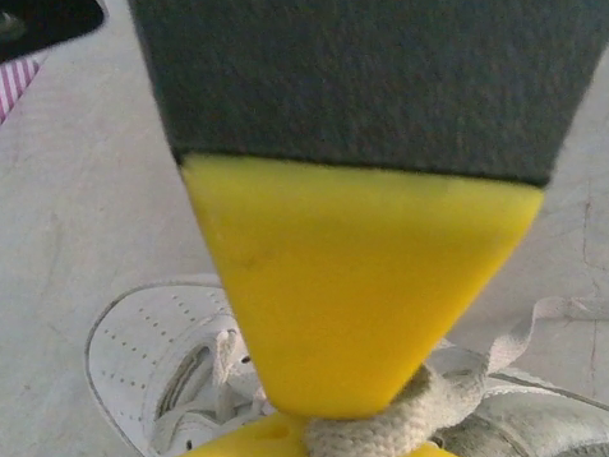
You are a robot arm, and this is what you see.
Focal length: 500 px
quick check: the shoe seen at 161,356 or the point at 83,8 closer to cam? The point at 83,8.
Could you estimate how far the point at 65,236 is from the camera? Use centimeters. Approx. 32.5 centimetres.
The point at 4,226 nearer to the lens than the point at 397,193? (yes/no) No.
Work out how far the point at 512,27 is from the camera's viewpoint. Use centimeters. Approx. 3.7 centimetres.
